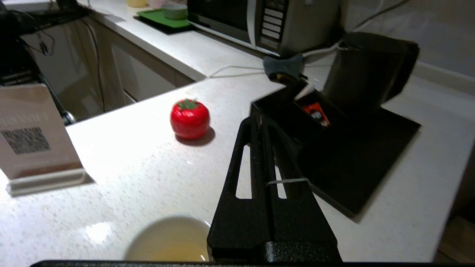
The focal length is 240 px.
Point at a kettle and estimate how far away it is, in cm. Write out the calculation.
Pixel: (376, 58)
Opposite edges: (355, 115), (383, 35)
Size in pixels = √((383 - 355)² + (115 - 35)²) = 85 px
Actual size ≈ 16.2 cm
Distance from the camera = focal length × actual size / size in pixels = 240 × 16.2 / 85 = 45.7 cm
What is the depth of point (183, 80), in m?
0.83
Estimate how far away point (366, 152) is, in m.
0.48
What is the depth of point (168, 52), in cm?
80.8
